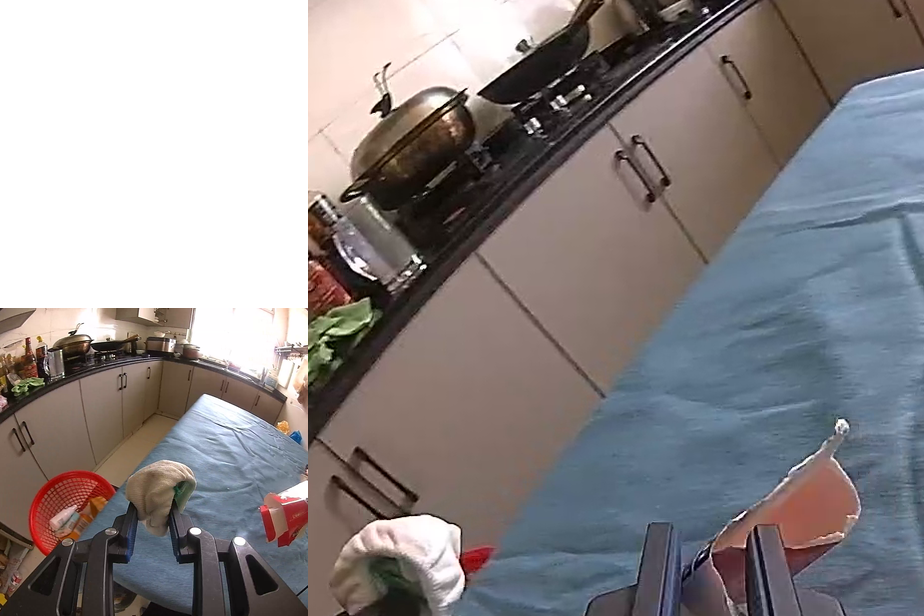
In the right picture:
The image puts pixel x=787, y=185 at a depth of 0.49 metres.
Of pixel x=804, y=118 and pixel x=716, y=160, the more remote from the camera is pixel x=804, y=118.
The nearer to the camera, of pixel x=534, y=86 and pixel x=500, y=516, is pixel x=500, y=516.
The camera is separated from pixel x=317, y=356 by 0.90 metres.
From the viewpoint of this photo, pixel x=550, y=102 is 1.27 metres away.
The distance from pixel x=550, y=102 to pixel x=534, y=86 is 0.16 metres.
